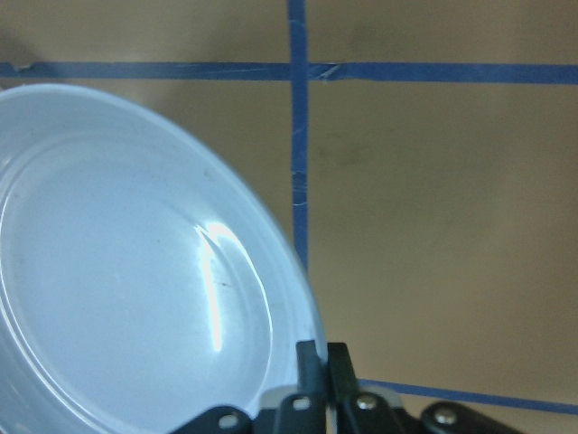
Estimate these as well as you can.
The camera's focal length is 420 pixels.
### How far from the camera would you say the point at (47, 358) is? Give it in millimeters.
204mm

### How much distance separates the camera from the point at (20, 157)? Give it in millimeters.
169mm

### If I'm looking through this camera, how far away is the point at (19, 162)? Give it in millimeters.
170mm

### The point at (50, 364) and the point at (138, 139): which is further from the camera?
the point at (50, 364)

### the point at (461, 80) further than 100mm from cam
yes

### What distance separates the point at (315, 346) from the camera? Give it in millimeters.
150mm

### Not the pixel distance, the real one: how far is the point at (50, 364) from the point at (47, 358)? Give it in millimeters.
4mm

